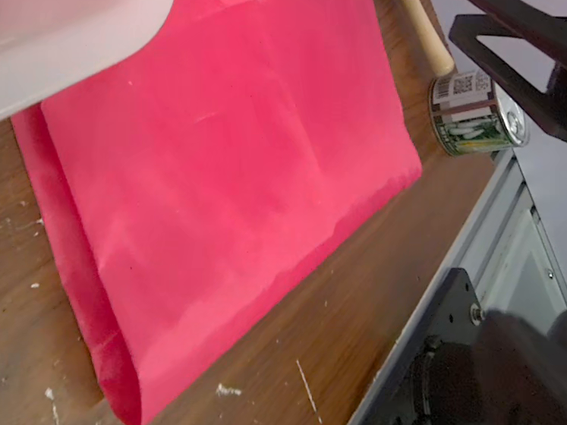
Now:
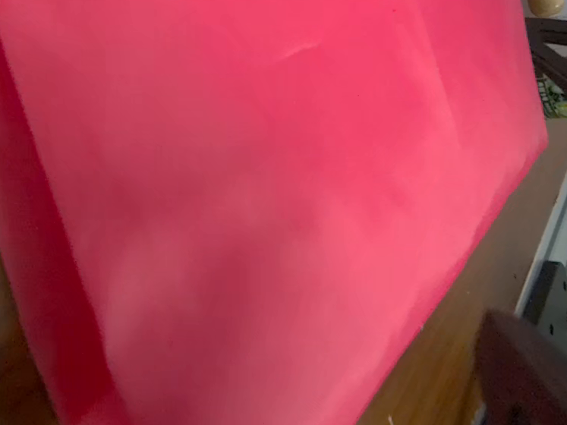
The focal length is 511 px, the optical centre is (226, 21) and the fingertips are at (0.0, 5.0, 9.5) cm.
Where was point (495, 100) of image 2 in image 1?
[351, 142]
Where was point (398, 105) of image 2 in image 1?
[273, 147]
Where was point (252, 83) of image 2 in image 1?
[173, 135]
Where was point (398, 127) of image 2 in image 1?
[274, 161]
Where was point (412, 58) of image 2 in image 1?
[285, 118]
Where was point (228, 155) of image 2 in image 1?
[161, 177]
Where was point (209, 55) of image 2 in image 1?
[149, 121]
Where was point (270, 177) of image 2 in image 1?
[188, 189]
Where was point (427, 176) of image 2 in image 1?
[296, 190]
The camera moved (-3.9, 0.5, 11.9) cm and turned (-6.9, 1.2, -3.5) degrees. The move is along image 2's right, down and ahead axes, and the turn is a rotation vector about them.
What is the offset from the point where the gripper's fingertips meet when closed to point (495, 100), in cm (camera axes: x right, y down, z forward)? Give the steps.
In image 1: (351, 142)
Lens distortion: small
Without the rotation = (351, 142) rotated by (6.9, -1.2, 3.5) degrees = (332, 85)
Shift in x = 332 − 495 = -163 px
Pixels from centre = 332 − 226 = 106 px
Depth = (focal length × move right − pixels from centre × move ahead) / shift = (511 × (-3.9) − 106 × 11.9) / (-163) = (-1992.9 − 1261.4) / (-163) = -3254.3 / (-163) = 20.0 cm
Right of the camera ≈ 10.6 cm
Down from the camera ≈ 2.8 cm
From the fingertips = (right, down, depth) − fingertips = (10.6, 2.8, 20.0) − (0.0, 5.0, 9.5) = (10.6, -2.2, 10.5) cm
Between the fingers? no
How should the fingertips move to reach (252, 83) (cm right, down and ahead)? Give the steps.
In image 1: (173, 135)
Lens distortion: small
Without the rotation = (173, 135) rotated by (6.9, -1.2, 3.5) degrees = (158, 68)
Shift in x = 158 − 252 = -94 px
Pixels from centre = 158 − 226 = -68 px
Depth = (focal length × move right − pixels from centre × move ahead) / shift = (511 × (-3.9) − (-68) × 11.9) / (-94) = (-1992.9 − (-809.2)) / (-94) = -1183.7 / (-94) = 12.6 cm
Right of the camera = (x − centre x) × depth / focal length = (252 − 226) × 12.6 / 511 = 0.6 cm
Down from the camera = (y − centre y) × depth / focal length = (83 − 21) × 12.6 / 511 = 1.5 cm
From the fingertips = (right, down, depth) − fingertips = (0.6, 1.5, 12.6) − (0.0, 5.0, 9.5) = (0.6, -3.5, 3.1) cm
Between the fingers? no
